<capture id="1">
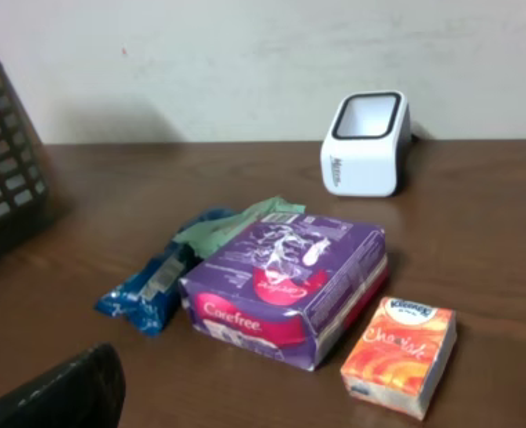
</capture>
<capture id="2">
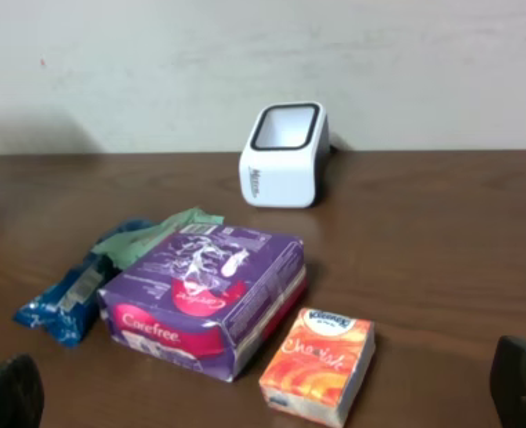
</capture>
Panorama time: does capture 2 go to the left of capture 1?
No.

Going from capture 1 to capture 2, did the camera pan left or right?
Right.

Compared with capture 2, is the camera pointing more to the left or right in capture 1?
Left.

